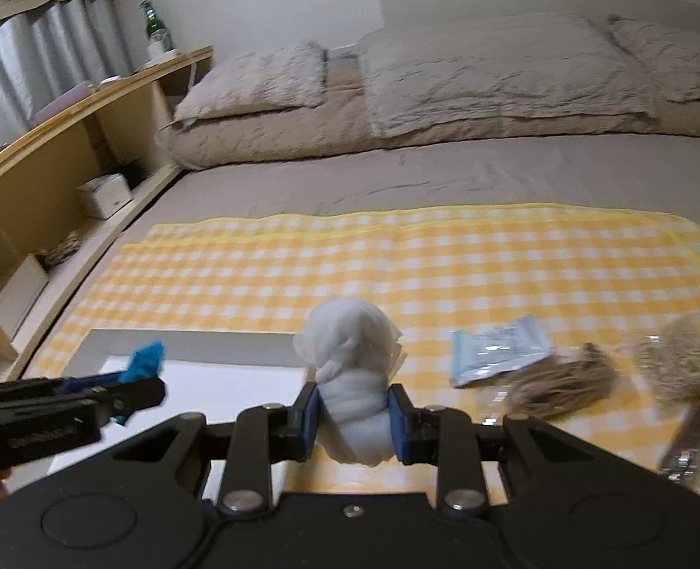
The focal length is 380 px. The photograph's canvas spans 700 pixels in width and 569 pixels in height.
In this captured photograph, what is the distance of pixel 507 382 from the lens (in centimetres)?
29.8

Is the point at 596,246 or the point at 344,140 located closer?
the point at 596,246

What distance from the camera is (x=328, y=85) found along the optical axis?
84.4 centimetres

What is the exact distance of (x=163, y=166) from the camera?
92.3 centimetres

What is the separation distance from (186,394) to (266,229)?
31.3 cm

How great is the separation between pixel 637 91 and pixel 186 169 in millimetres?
1161

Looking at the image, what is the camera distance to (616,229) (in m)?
0.427

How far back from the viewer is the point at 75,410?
127 mm

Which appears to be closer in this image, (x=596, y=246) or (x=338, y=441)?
(x=338, y=441)

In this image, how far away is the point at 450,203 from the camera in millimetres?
561

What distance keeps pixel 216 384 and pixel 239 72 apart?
77.7 centimetres

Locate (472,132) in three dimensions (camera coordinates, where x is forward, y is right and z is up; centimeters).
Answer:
(73.4, 25.9, 32.7)

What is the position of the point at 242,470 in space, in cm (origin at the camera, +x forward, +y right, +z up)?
(6.4, -2.1, -3.5)

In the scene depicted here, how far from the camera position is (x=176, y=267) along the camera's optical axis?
57.1 centimetres

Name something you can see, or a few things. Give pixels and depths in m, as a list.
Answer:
- yellow checked cloth (399,271): 0.469 m
- pale blue flat packet (498,349): 0.317 m
- duvet (449,83): 0.713 m
- tray (226,377): 0.386 m

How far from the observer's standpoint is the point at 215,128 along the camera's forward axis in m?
0.842

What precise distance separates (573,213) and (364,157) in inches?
17.97

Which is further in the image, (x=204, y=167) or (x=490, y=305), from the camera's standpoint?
(x=204, y=167)
